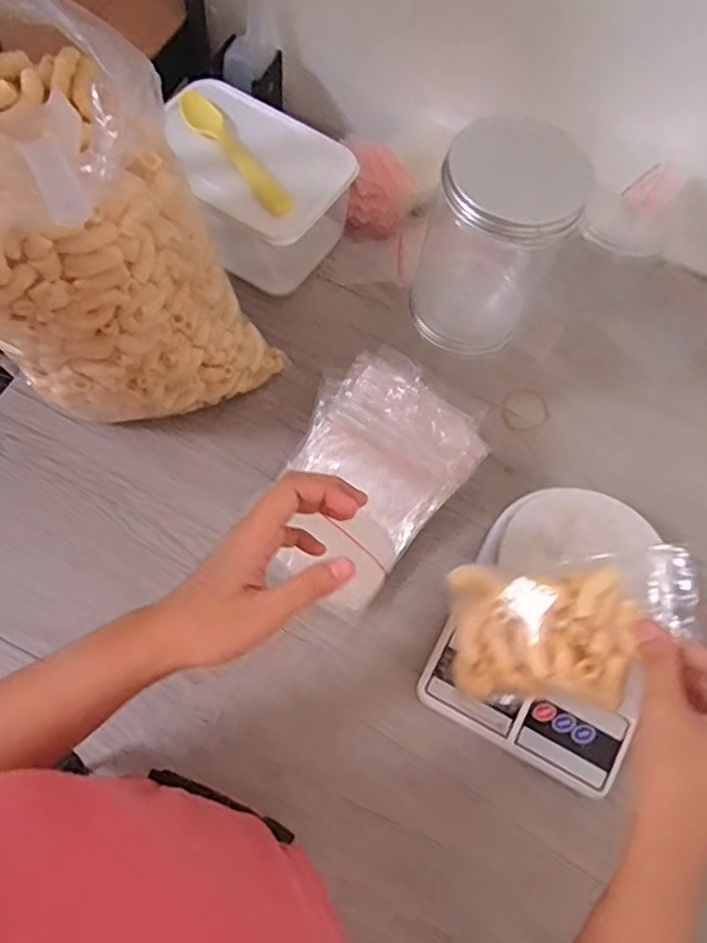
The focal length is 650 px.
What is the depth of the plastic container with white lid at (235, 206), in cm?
63.6
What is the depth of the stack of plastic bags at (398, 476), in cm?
52.4
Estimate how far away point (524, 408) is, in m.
0.610
